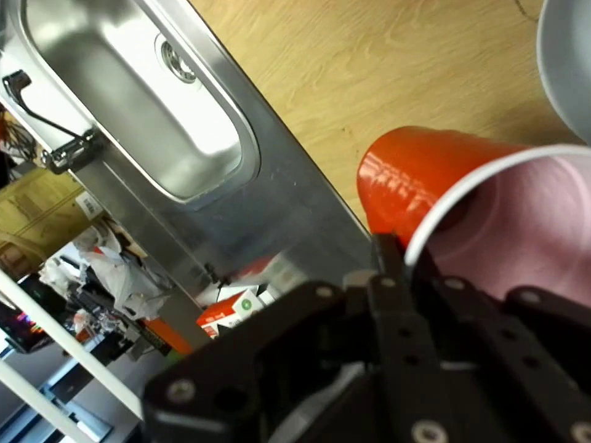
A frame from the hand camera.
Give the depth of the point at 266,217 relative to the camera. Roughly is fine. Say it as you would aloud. Seventy-one centimetres.
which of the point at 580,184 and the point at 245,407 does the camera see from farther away The point at 580,184.
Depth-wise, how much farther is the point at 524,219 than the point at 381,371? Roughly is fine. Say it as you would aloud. Twelve centimetres.
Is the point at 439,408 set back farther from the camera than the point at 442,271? No.
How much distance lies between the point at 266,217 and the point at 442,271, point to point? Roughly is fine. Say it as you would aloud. Fifty centimetres.
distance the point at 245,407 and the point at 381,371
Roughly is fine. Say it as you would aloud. Three centimetres.
